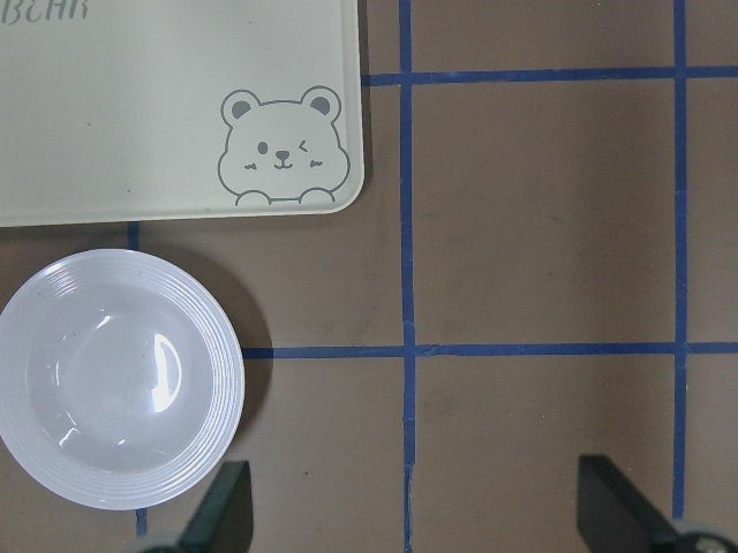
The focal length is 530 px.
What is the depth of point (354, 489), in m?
0.479
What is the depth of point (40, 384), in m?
0.463
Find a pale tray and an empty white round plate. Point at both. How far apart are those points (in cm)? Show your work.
Pale tray: pixel (138, 115), depth ≈ 46.7 cm
Empty white round plate: pixel (115, 398), depth ≈ 47.5 cm
Offset across the image ≈ 25.1 cm
Depth offset = 47.5 − 46.7 = 0.8 cm
Straight-line distance = √(offset across the image² + depth offset²) = √(25.1² + 0.8²) = 25.1 cm
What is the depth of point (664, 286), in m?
0.465
